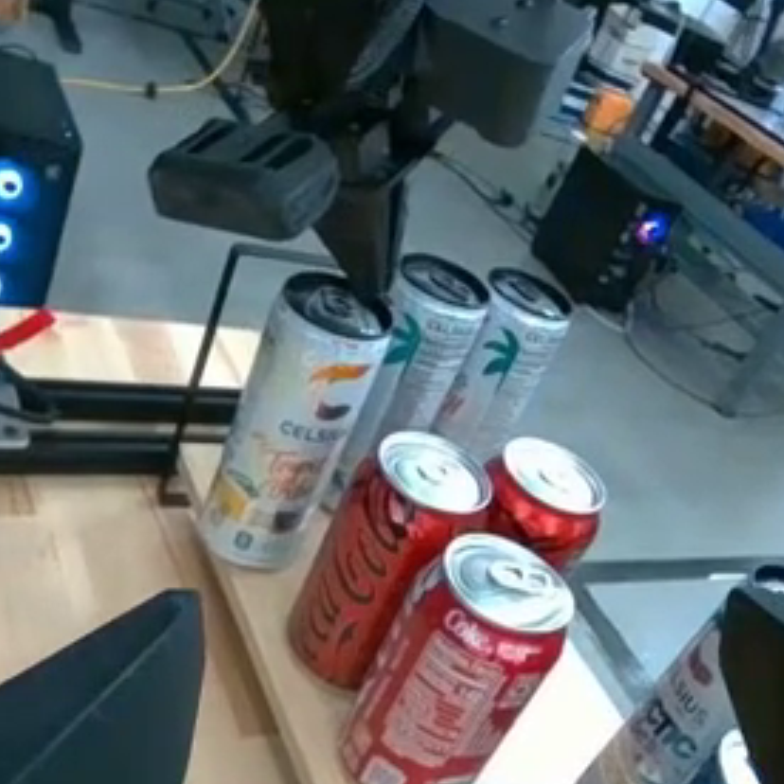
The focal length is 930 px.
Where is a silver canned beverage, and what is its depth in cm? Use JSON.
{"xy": [660, 751], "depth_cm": 40.4}
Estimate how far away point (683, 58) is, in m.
3.455
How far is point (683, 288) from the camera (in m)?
3.637
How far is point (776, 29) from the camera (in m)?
3.472
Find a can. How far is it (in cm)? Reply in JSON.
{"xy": [475, 640], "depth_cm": 35.4}
